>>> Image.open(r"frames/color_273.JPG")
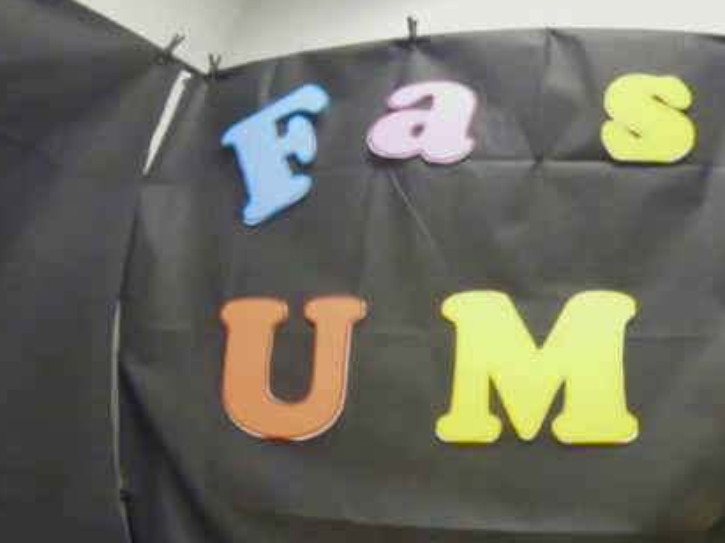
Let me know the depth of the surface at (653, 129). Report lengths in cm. Roughly 103.9 centimetres.
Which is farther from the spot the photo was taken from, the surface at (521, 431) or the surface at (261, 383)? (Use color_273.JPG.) The surface at (261, 383).
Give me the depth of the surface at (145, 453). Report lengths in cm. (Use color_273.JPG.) Roughly 123.9 centimetres.
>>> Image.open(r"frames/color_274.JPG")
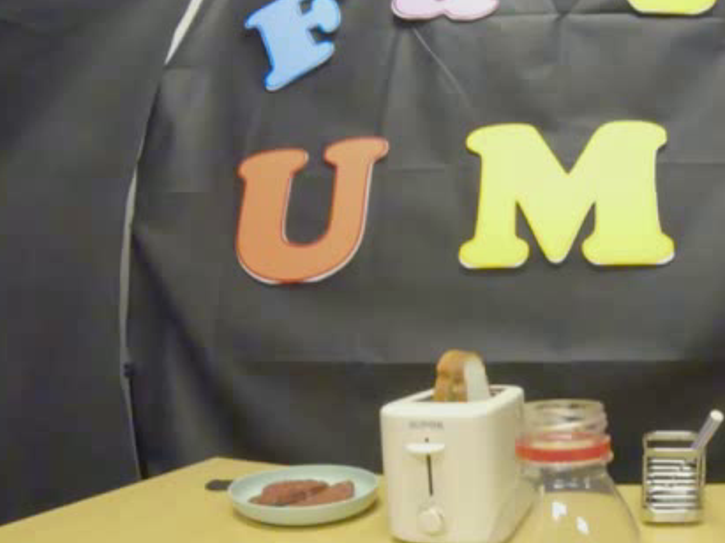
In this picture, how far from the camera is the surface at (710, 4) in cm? Roughly 90.0 centimetres.
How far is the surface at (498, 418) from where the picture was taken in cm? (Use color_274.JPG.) Roughly 55.7 centimetres.
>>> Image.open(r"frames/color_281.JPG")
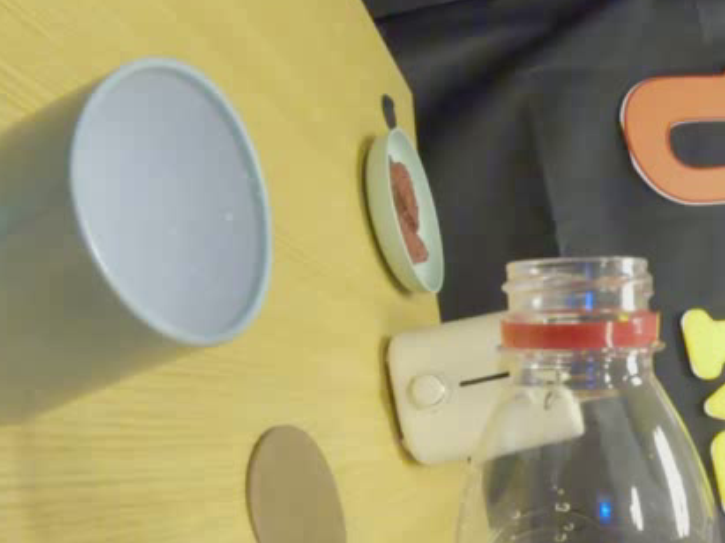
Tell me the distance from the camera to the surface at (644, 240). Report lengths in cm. Roughly 80.8 centimetres.
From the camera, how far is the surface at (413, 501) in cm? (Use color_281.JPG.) Roughly 47.7 centimetres.
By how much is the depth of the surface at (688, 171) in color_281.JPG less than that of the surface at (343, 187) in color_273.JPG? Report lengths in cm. 42.1 centimetres.
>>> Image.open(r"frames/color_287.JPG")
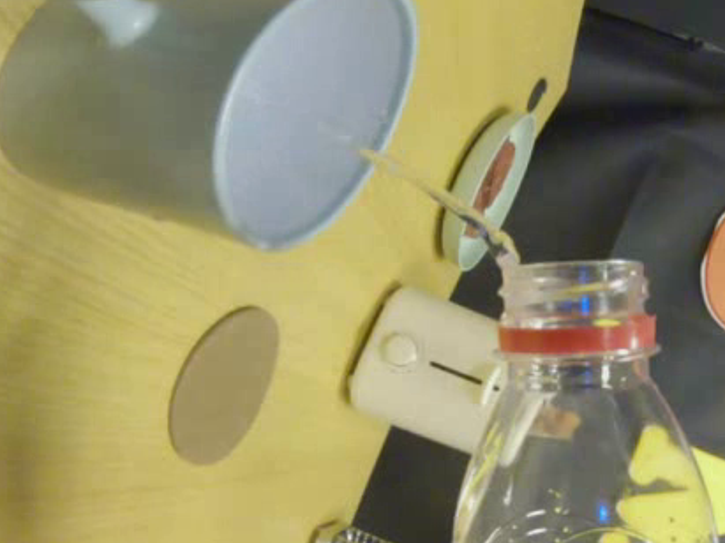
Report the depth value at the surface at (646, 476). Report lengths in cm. Roughly 8.4 centimetres.
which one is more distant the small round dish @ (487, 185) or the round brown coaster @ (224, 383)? The small round dish.
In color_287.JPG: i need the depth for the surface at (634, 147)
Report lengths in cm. Roughly 88.5 centimetres.
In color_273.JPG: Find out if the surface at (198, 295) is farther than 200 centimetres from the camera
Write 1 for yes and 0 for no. 0
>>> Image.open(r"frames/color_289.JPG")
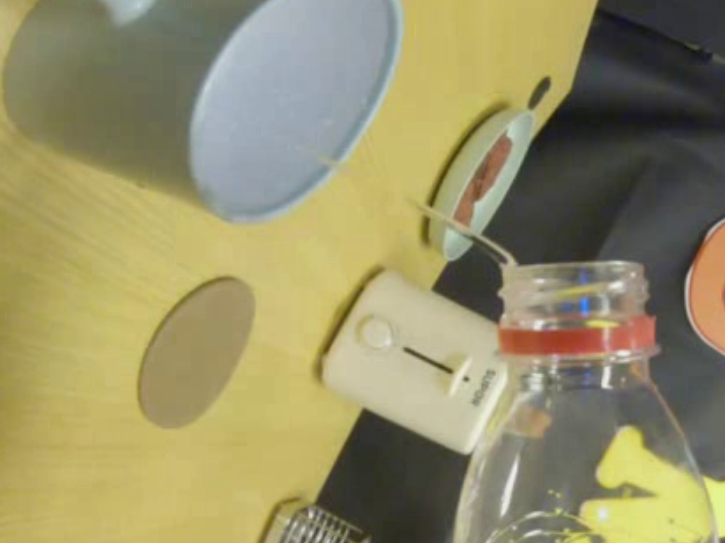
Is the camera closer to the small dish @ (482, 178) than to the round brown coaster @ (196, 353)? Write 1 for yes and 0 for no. 0
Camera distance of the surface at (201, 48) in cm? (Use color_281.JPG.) Roughly 36.4 centimetres.
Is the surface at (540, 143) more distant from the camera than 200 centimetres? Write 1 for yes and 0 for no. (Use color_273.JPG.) 0
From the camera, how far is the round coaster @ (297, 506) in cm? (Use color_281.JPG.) Roughly 31.3 centimetres.
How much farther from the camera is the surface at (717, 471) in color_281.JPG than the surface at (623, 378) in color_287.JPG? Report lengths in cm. 57.0 centimetres.
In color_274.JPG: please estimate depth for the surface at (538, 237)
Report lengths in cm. Roughly 89.0 centimetres.
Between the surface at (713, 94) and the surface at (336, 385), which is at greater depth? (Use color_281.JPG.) The surface at (713, 94).
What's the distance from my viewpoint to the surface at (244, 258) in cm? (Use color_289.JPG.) Roughly 34.2 centimetres.
